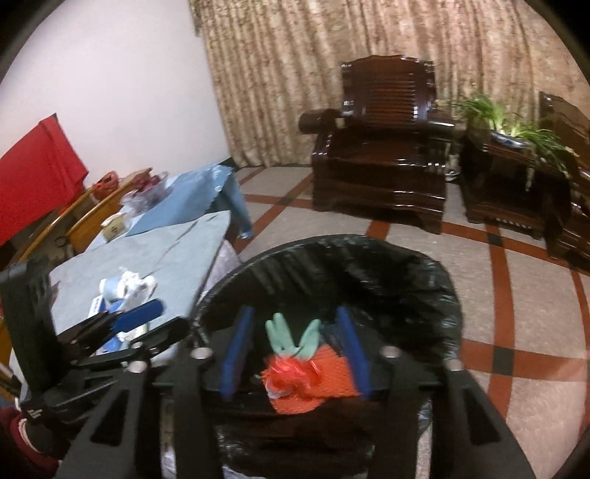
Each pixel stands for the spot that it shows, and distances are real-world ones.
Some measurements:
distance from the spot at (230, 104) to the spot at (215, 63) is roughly 582 millimeters
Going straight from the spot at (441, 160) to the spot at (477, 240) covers 483 millimeters.
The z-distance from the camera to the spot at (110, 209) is 1153 millimeters.
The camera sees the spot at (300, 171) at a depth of 2076 millimeters.
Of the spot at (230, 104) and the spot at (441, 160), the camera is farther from the spot at (230, 104).
